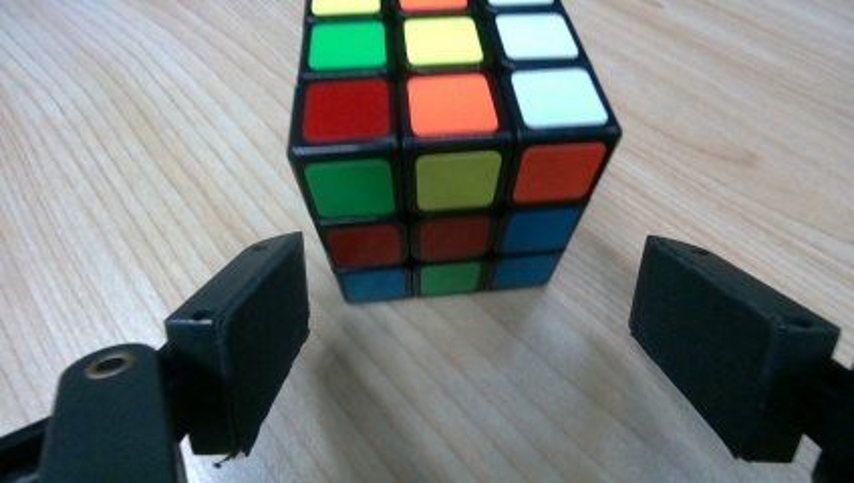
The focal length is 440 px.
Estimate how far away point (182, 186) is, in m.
0.137
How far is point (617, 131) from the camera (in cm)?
6.4
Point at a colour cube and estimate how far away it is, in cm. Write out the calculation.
Pixel: (454, 127)
Opposite edges: (289, 150), (613, 150)
Apparent size = 613 - 289 = 324 px
Actual size ~ 4.8 cm
Distance from the camera = focal length * actual size / apparent size = 440 * 4.8 / 324 = 6.5 cm
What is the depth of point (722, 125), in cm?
15.4
